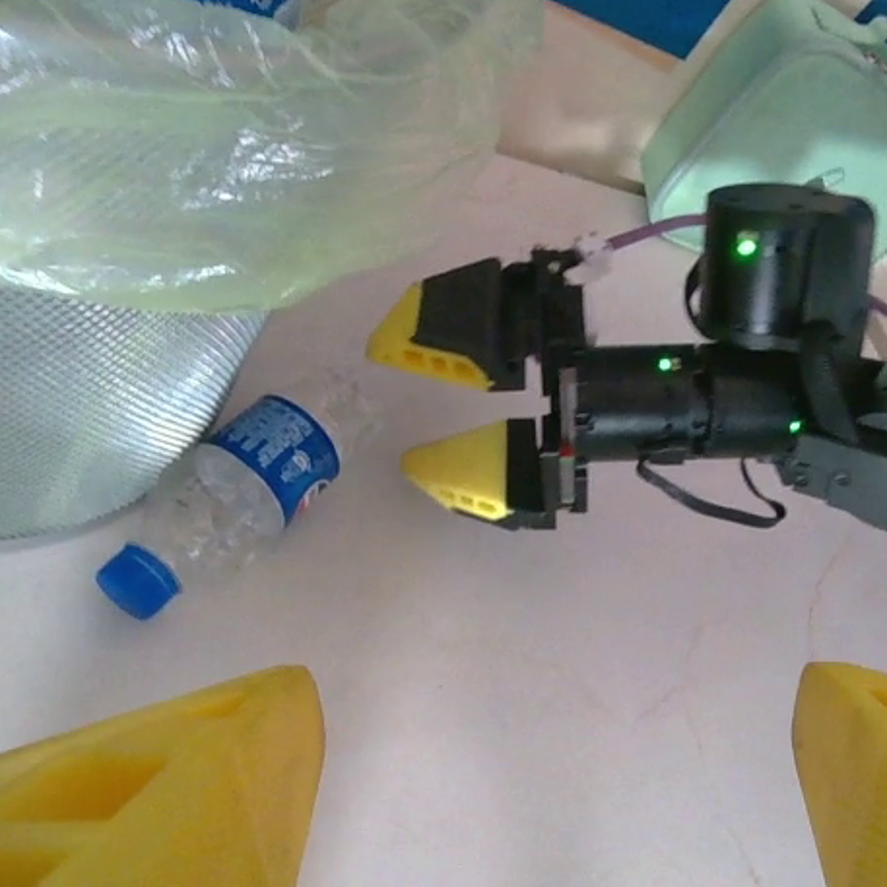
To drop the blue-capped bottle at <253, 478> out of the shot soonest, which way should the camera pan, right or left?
right

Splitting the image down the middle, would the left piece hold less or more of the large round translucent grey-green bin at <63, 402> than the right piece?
more

